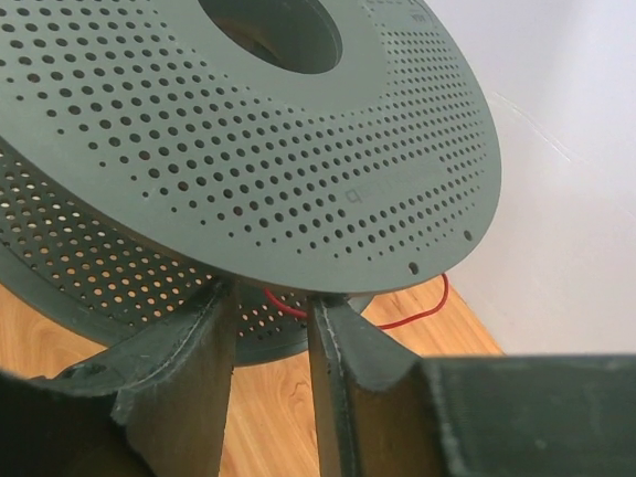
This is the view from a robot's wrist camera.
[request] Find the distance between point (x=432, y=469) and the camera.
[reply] ~3.5 centimetres
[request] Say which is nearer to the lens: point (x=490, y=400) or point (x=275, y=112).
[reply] point (x=490, y=400)
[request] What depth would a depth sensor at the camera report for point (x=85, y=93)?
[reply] ~9.6 centimetres
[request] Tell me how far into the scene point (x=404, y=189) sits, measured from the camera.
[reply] ~13.8 centimetres
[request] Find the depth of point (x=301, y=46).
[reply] ~17.5 centimetres
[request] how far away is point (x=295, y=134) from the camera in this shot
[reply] ~12.2 centimetres
